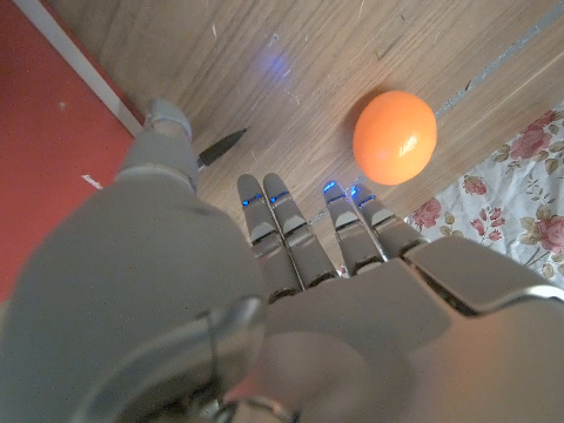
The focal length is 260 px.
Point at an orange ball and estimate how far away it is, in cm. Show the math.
Position in the image: (395, 139)
Opposite edges: (354, 138), (436, 138)
Size in the image = 436 - 354 = 82 px
Actual size ~ 6.9 cm
Depth = focal length * actual size / size in the image = 260 * 6.9 / 82 = 21.9 cm
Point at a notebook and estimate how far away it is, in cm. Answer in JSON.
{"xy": [21, 153], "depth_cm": 11.8}
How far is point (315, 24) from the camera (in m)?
0.17
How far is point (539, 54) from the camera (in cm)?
31.7
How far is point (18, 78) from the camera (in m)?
0.10
